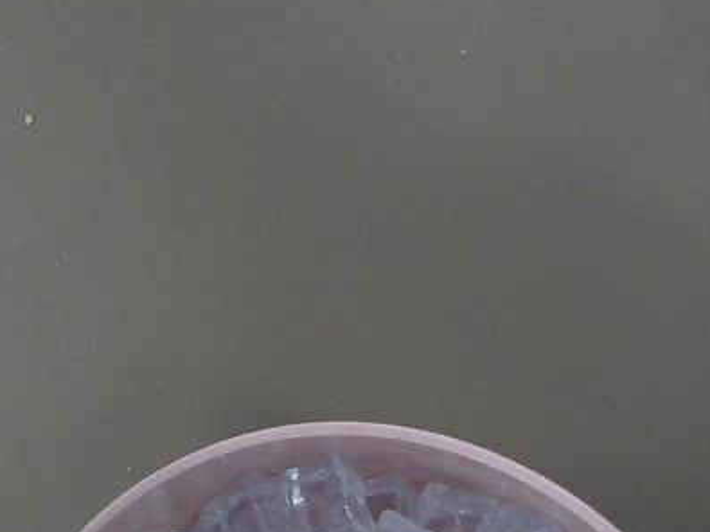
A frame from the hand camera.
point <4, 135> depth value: 345 millimetres
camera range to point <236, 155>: 330 millimetres
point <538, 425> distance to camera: 297 millimetres
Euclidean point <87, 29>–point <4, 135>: 55 millimetres
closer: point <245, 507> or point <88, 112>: Point <245, 507>
